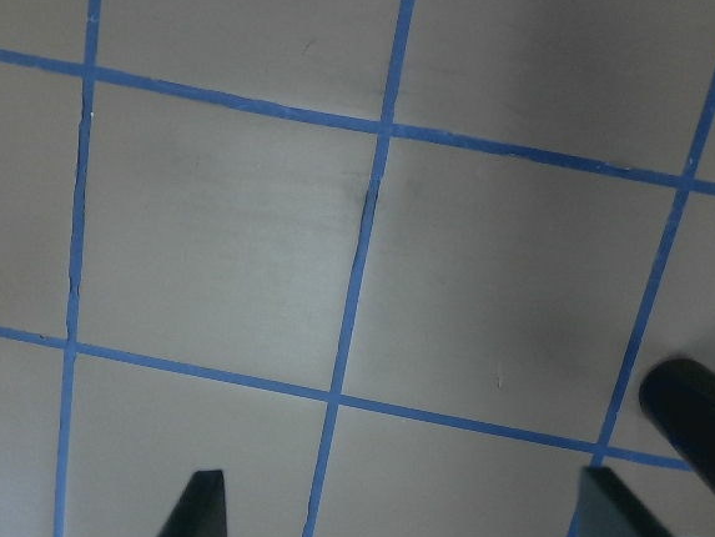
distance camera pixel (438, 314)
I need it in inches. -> Around 19in.
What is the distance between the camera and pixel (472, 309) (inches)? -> 19in, roughly.
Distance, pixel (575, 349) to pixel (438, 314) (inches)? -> The distance is about 5in.
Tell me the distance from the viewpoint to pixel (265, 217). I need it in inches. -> Looks like 19in.
